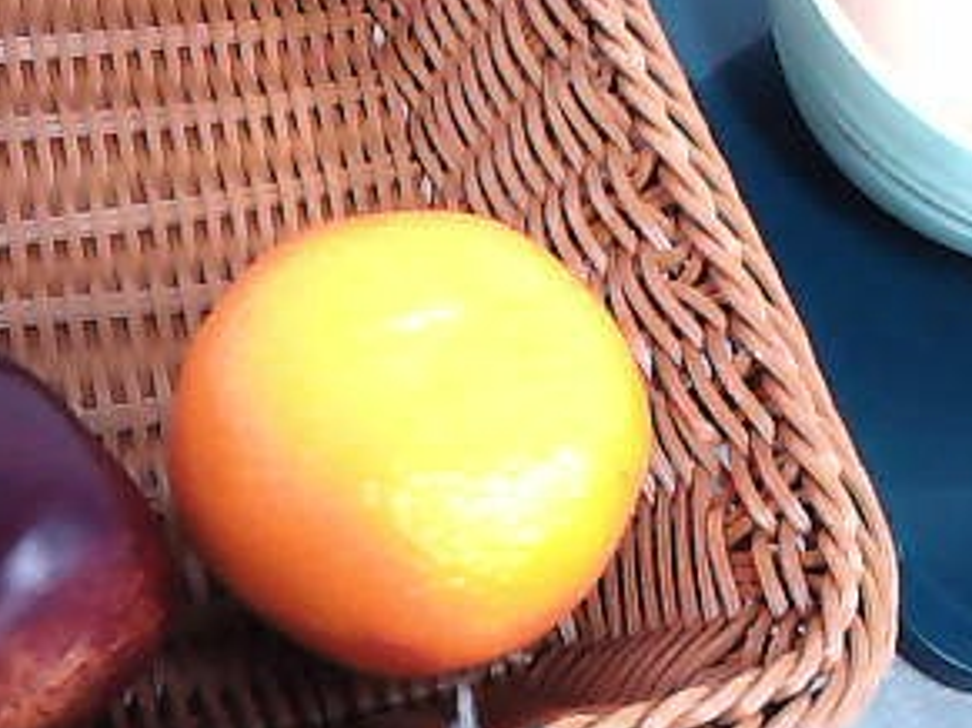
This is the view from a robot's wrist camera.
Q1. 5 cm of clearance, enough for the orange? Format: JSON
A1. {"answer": false}

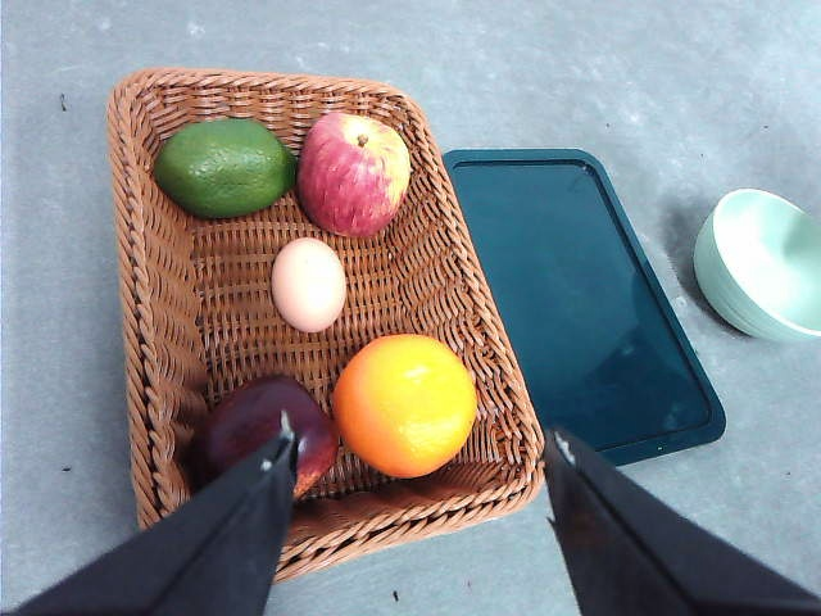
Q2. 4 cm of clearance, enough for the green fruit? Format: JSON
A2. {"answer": false}

